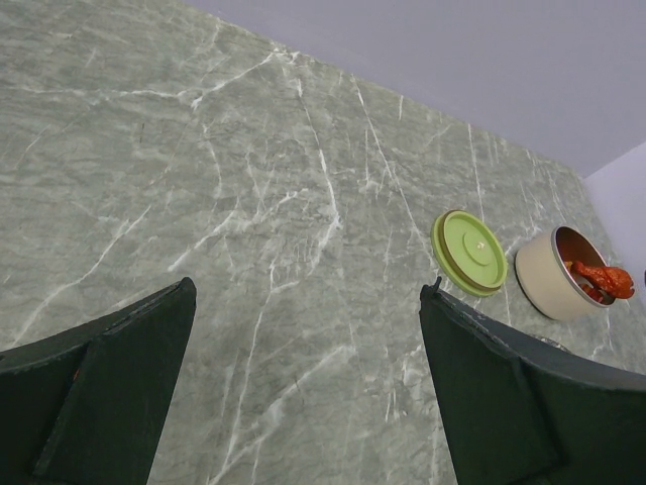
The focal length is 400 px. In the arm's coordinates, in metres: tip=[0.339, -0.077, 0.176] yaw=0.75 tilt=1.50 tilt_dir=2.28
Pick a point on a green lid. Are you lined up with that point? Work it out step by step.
Green lid: pixel (469, 255)
Where the gripper would land, going straight down: (196, 390)
Offset right in the picture ≈ 0.288 m
Offset up in the picture ≈ 0.193 m
Picture right, in the arm's axes = (cos(yaw), sin(yaw)) = (cos(0.75), sin(0.75)) = (0.732, 0.682)
Picture up, in the arm's axes = (-sin(yaw), cos(yaw)) = (-0.682, 0.732)
Move = offset right * picture right + offset up * picture up = 0.288 * (0.732, 0.682) + 0.193 * (-0.682, 0.732) = (0.079, 0.338) m
New position = tip + move = (0.339, -0.077) + (0.079, 0.338) = (0.418, 0.261) m
Distance to move = sqrt(0.079^2 + 0.338^2) = 0.347 m
Lined up (within 0.02 m)? 0.347 >= 0.02, so no
